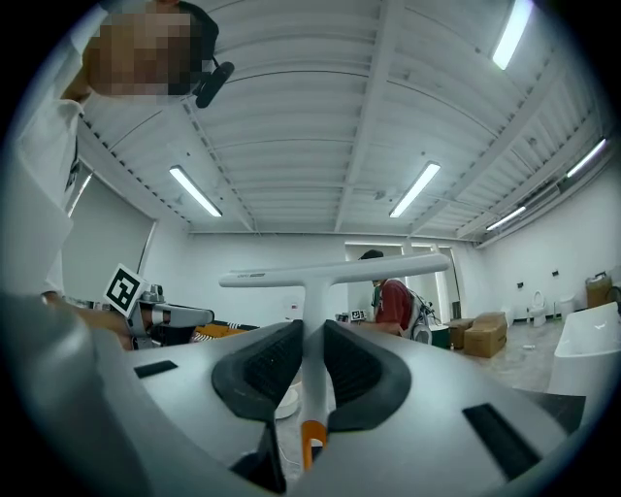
- Which one's further back, the spot at (225, 165) or the spot at (353, 284)? Use a full sentence.
- Of the spot at (225, 165) and the spot at (353, 284), the camera is farther from the spot at (353, 284).
- Camera-to-spot at (434, 212) range? Round it. Use a full sentence.
- Looking through the camera, the spot at (434, 212) is about 2.4 metres away.
- Find the depth of the spot at (382, 229). Round it. Use a full sentence.
- The distance from the camera to the spot at (382, 229) is 3.3 metres.
- how far away is the spot at (279, 257) from the camera in this shot
Round it. Use a full sentence.
- The estimated depth of the spot at (279, 257) from the camera is 3.2 metres.
